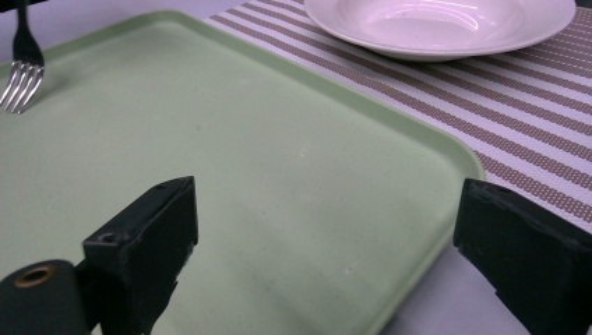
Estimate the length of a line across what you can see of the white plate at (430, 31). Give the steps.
True span ≈ 15.3 cm
Edges: (327, 30), (559, 30)
Span in pixels = 559 - 327 = 232 px
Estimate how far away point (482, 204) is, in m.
0.083
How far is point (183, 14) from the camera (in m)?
0.330
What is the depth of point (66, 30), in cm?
36.1
